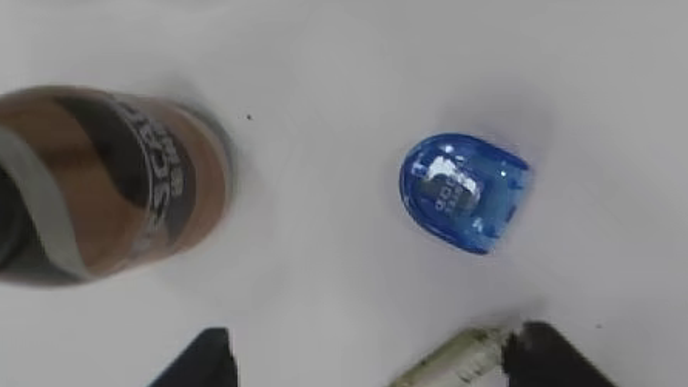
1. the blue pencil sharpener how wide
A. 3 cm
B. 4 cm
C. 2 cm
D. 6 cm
B
